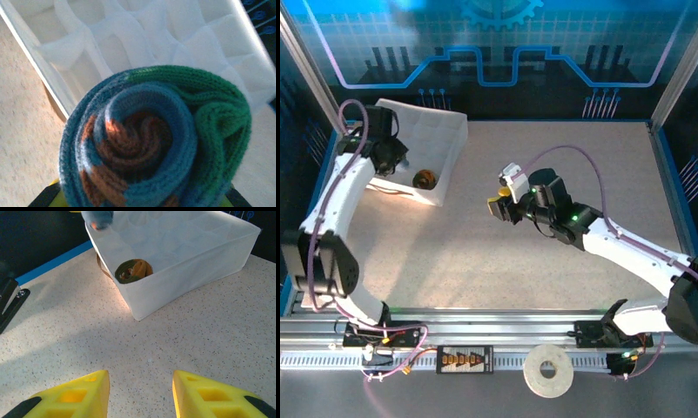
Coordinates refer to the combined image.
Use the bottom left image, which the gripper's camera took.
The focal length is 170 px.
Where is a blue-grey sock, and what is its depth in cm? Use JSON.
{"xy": [97, 218], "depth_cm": 26.6}
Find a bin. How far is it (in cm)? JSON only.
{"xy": [190, 275], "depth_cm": 36.1}
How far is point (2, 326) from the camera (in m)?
0.421
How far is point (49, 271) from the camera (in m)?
0.553
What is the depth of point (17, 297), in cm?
47.2
